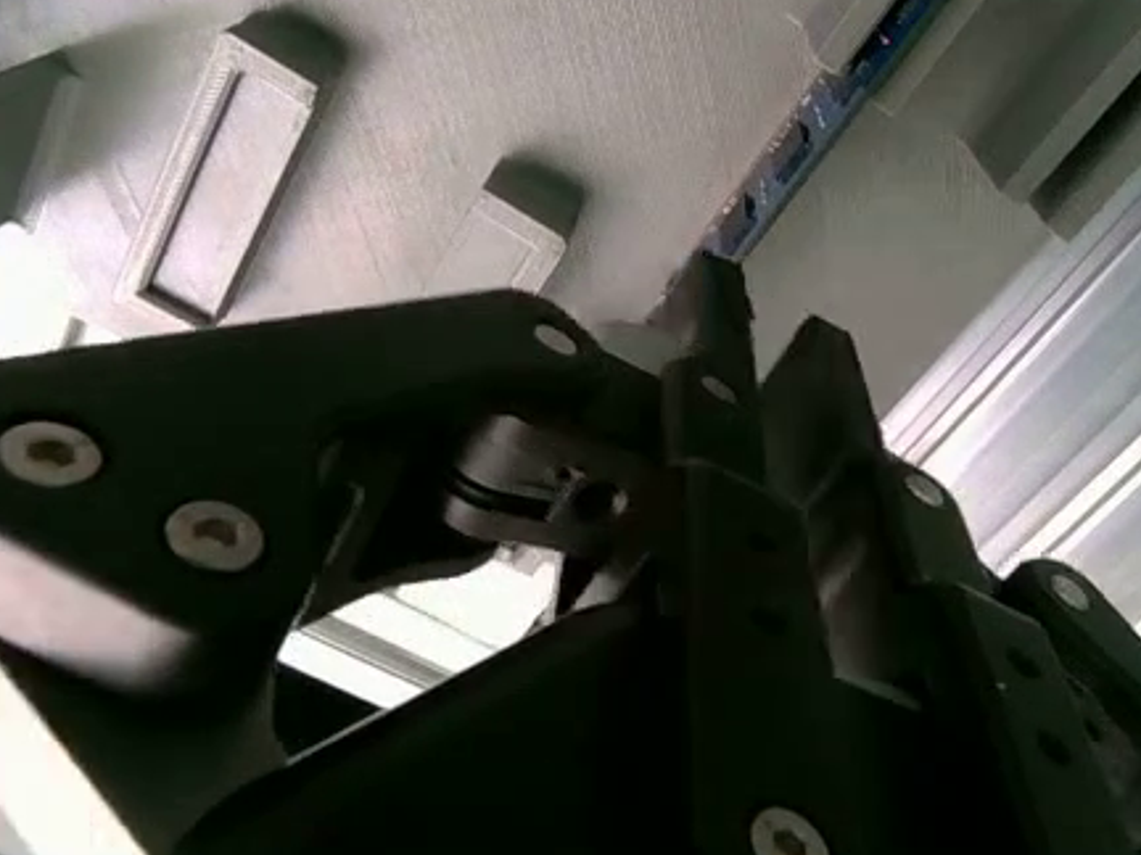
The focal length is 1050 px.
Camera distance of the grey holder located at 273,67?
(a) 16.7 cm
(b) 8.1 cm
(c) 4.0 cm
a

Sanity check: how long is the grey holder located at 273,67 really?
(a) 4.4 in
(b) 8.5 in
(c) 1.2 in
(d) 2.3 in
d

